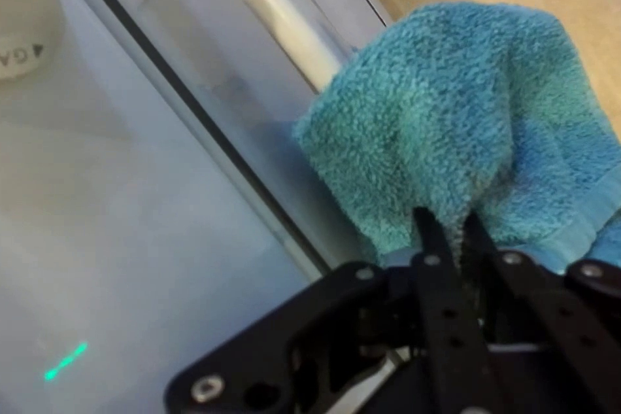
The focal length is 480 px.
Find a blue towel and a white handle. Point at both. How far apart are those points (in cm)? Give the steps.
Blue towel: pixel (461, 114), depth ≈ 15.7 cm
White handle: pixel (268, 8), depth ≈ 16.8 cm
Gap in the image plane ≈ 7.6 cm
Depth gap = 16.8 − 15.7 = 1.1 cm
Total distance = √(gap in the image plane² + depth gap²) = √(7.6² + 1.1²) = 7.7 cm
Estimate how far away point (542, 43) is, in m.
0.17
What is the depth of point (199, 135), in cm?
16.0
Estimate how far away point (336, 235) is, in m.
0.20
